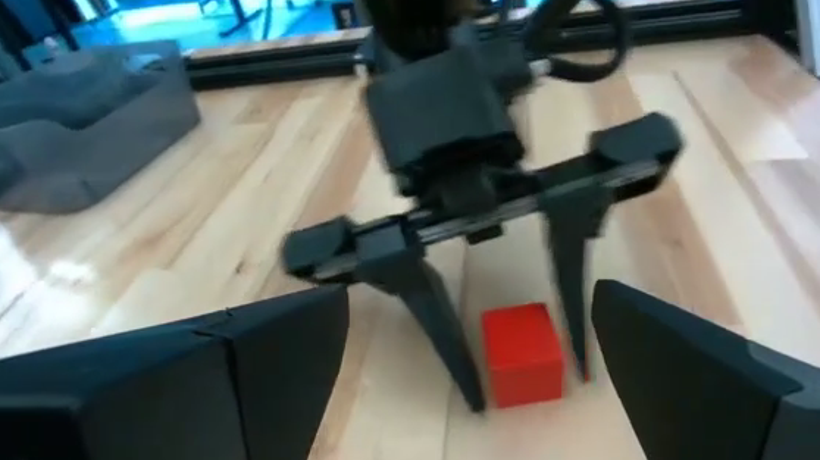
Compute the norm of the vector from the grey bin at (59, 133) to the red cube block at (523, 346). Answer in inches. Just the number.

15.3

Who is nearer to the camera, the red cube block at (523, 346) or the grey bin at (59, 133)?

red cube block

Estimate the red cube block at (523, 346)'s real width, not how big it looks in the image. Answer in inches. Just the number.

1.2

